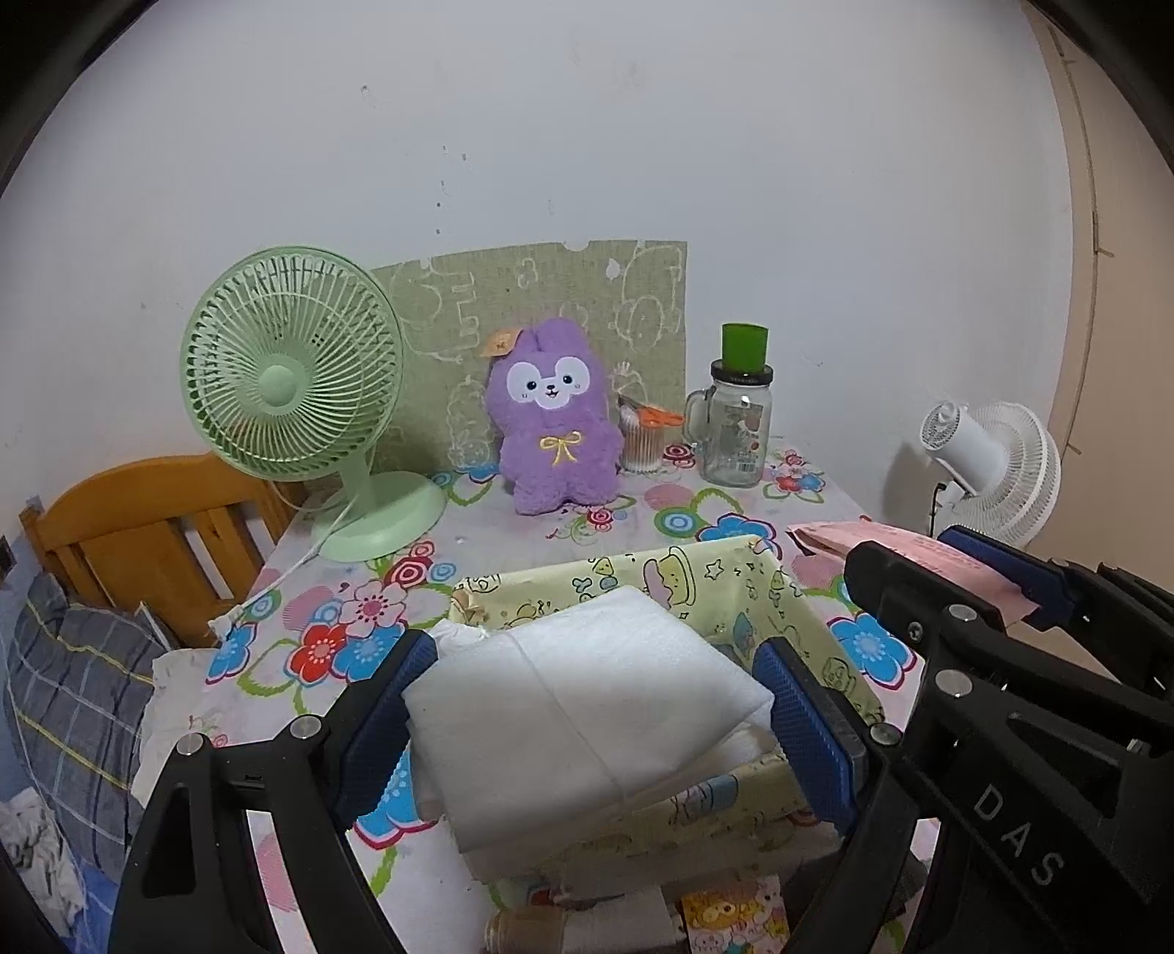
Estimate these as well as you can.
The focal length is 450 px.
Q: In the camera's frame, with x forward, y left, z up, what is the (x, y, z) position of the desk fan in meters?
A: 0.289, 0.234, 0.103
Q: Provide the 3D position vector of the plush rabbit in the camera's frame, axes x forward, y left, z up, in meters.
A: 0.460, 0.038, 0.097
